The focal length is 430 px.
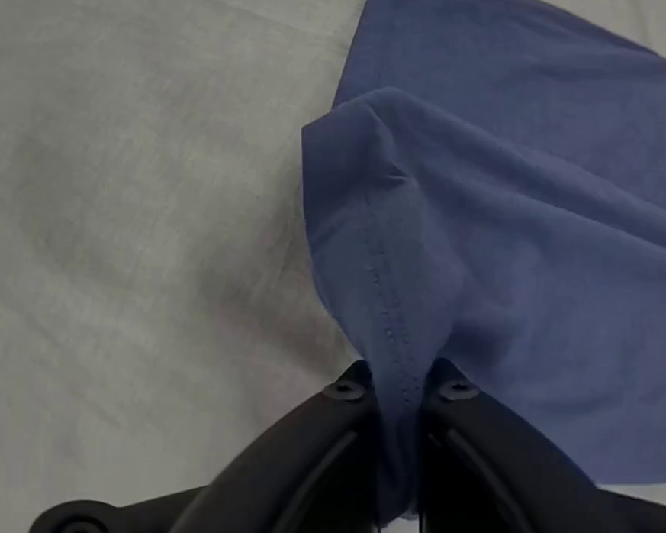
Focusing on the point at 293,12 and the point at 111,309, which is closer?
the point at 111,309

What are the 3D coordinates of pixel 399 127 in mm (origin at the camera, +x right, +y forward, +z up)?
(31, 197, 66)

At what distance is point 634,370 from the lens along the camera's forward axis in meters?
0.183

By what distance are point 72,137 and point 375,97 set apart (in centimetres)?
15.3

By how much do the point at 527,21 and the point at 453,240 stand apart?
0.181 m

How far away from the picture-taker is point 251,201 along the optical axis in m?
0.190

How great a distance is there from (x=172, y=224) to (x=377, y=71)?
0.135 metres

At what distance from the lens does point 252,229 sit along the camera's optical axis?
186 millimetres

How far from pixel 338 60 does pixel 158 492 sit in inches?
8.79

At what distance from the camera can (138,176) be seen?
18.6 cm

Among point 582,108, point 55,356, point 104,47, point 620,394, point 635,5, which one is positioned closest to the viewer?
point 55,356

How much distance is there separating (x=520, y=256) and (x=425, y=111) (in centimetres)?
8.4

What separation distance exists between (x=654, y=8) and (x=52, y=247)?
20.99 inches

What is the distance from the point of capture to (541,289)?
0.188 metres

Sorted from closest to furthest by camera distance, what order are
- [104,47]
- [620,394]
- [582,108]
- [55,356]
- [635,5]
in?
[55,356]
[620,394]
[104,47]
[582,108]
[635,5]

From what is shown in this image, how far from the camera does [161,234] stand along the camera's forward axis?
180 mm

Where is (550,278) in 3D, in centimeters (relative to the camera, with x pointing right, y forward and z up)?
(10.2, 19.0, -0.9)

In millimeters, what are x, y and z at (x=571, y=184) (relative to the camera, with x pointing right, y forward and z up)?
(122, 199, 39)

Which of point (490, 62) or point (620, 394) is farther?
point (490, 62)

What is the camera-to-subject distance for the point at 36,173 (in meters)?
0.179

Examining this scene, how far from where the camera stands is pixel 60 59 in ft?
0.651

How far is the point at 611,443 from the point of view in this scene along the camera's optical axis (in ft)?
0.564

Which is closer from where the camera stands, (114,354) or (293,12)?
(114,354)
